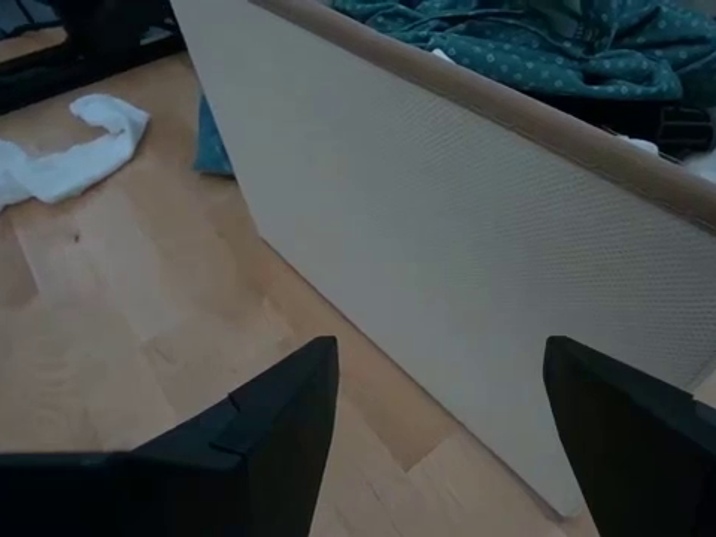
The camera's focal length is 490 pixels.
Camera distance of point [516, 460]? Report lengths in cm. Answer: 24.5
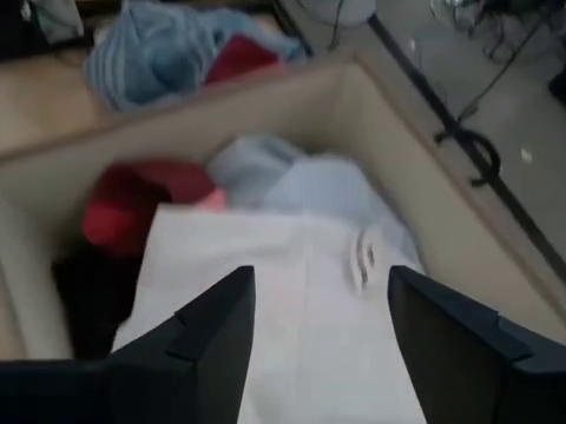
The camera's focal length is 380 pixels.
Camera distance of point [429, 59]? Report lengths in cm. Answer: 179.7
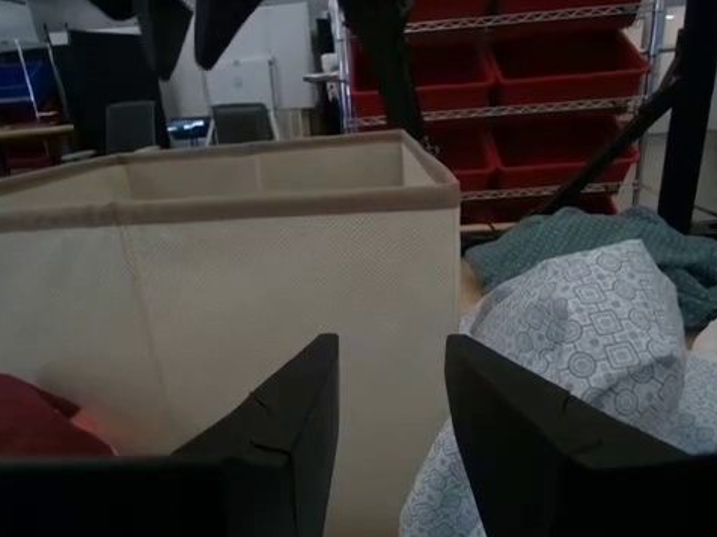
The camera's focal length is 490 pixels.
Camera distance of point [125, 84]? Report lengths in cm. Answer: 376.6
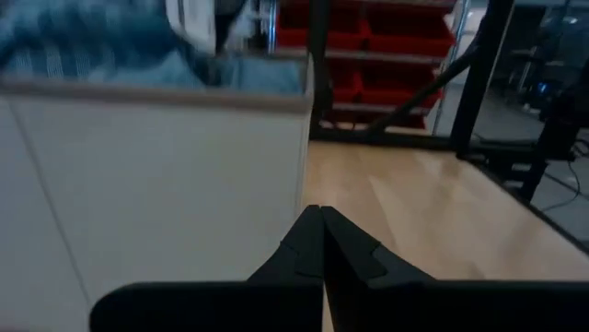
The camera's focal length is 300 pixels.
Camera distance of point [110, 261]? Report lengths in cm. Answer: 21.4
